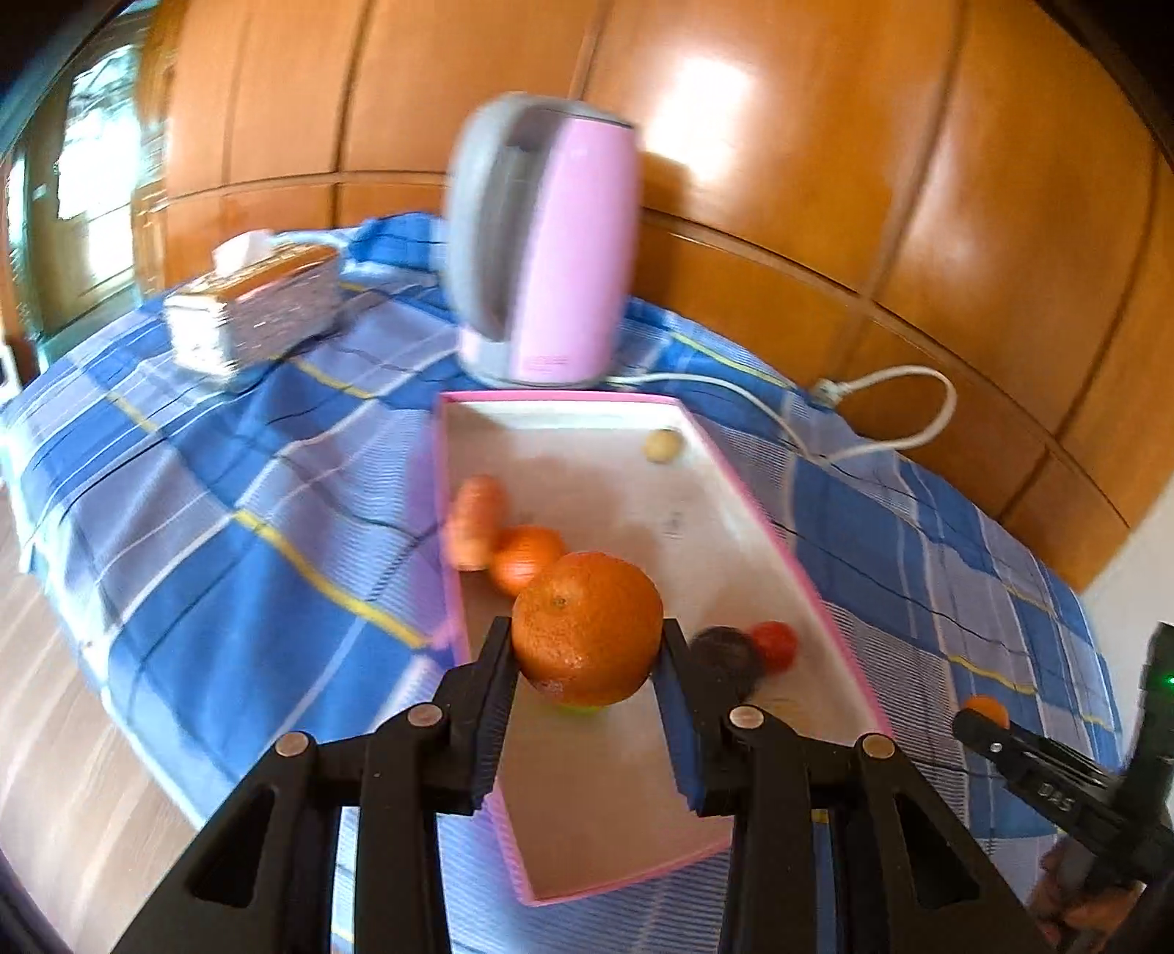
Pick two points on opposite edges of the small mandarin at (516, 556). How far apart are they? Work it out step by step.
Physical size ≈ 3.6 cm
Edges: (491, 580), (548, 528)
Size in pixels = √((548 − 491)² + (580 − 528)²) = 77 px
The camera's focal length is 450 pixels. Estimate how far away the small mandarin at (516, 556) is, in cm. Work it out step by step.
Distance = focal length × physical size / size in pixels = 450 × 3.6 / 77 = 21.0 cm
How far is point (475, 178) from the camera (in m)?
0.20
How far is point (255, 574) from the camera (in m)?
0.19
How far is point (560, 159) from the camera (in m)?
0.23
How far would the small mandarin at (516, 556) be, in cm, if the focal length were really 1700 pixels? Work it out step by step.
Distance = focal length × physical size / size in pixels = 1700 × 3.6 / 77 = 79.5 cm
